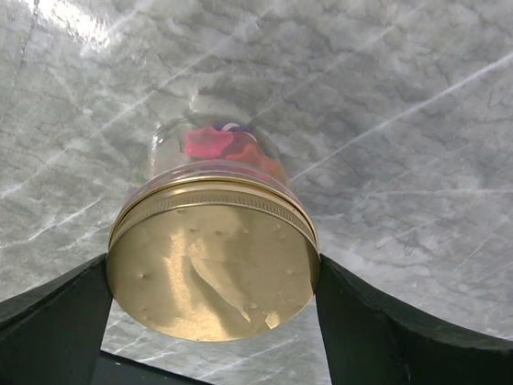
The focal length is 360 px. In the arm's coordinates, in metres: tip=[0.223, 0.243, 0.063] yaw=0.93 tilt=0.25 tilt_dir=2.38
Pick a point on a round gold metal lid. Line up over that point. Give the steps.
Round gold metal lid: at (211, 261)
Going straight down, the gripper lands at: (213, 263)
Error right in the image ~ 0.000 m
Error up in the image ~ 0.015 m
Image right, in the arm's axes = (cos(yaw), sin(yaw)) = (cos(0.93), sin(0.93)) = (0.598, 0.802)
Image up, in the arm's axes = (-sin(yaw), cos(yaw)) = (-0.802, 0.598)
Move = error right * image right + error up * image up = 0.000 * (0.598, 0.802) + 0.015 * (-0.802, 0.598) = (-0.012, 0.009) m
New position = tip + move = (0.223, 0.243) + (-0.012, 0.009) = (0.211, 0.252) m
Distance to move = sqrt((-0.012)**2 + 0.009**2) = 0.015 m
Lined up before the move (within 0.02 m)? 0.015 < 0.02, so yes
